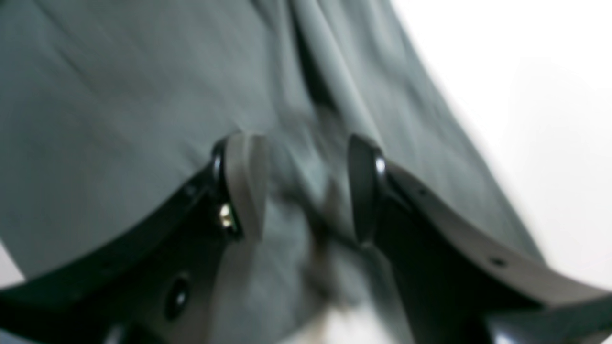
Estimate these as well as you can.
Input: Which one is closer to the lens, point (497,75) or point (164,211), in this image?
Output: Should be point (164,211).
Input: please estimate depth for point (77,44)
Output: Estimated at 0.171 metres.
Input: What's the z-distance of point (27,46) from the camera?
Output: Approximately 0.169 metres.
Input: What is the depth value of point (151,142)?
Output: 0.170 metres or so.
